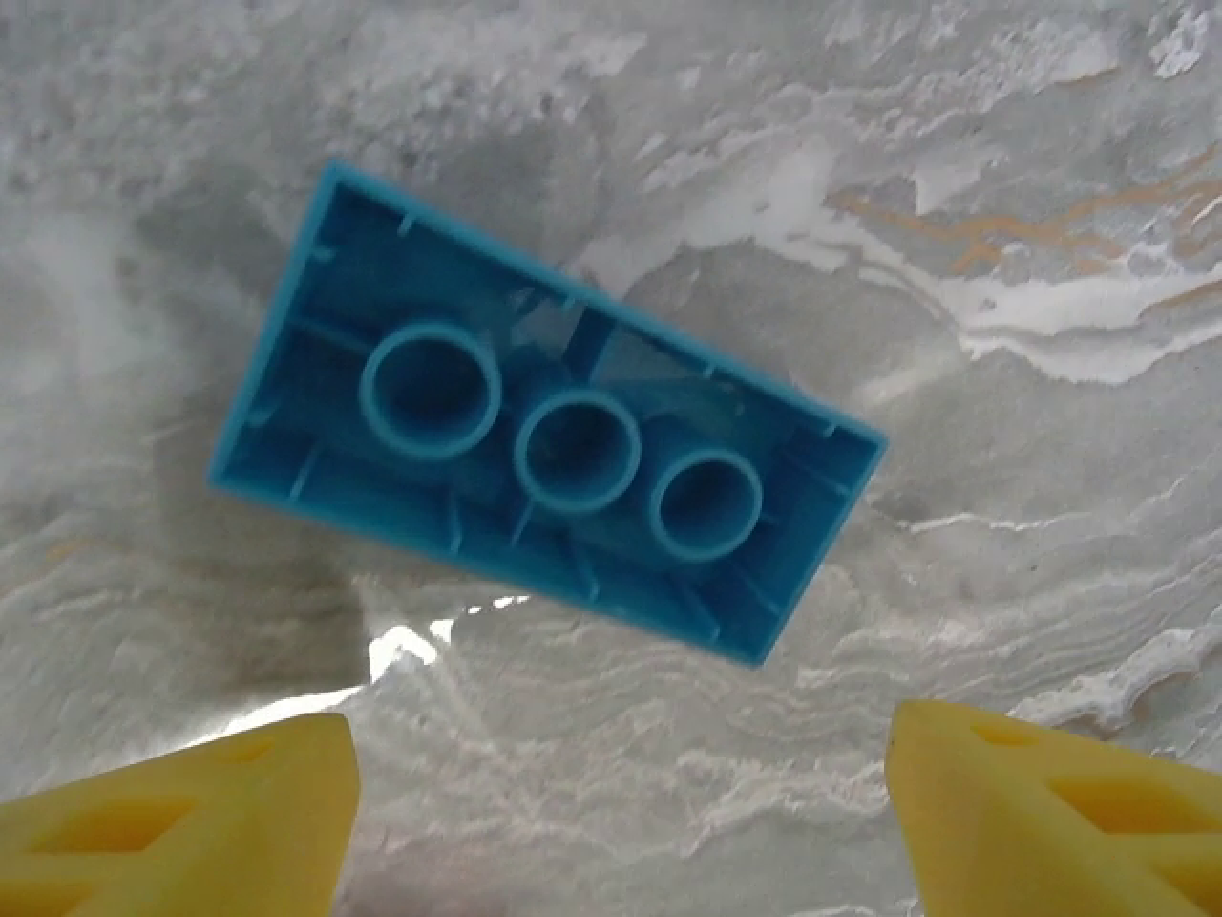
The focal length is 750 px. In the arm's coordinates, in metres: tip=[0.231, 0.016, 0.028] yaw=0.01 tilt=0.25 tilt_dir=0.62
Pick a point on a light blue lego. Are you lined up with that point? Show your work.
Light blue lego: at (451, 402)
Spot straight below the gripper: (594, 661)
Gap right in the image ≈ -0.017 m
Gap up in the image ≈ 0.042 m
Image right, in the arm's axes = (cos(yaw), sin(yaw)) = (cos(0.01), sin(0.01)) = (1.000, 0.010)
Image up, in the arm's axes = (-sin(yaw), cos(yaw)) = (-0.010, 1.000)
Move = gap right · image right + gap up · image up = -0.017 · (1.000, 0.010) + 0.042 · (-0.010, 1.000) = (-0.017, 0.042) m
Goal = tip + move = (0.231, 0.016) + (-0.017, 0.042) = (0.214, 0.058) m
Distance to move = √((-0.017)² + 0.042²) = 0.045 m
Lined up (within 0.02 m)? 0.045 ≥ 0.02, so no
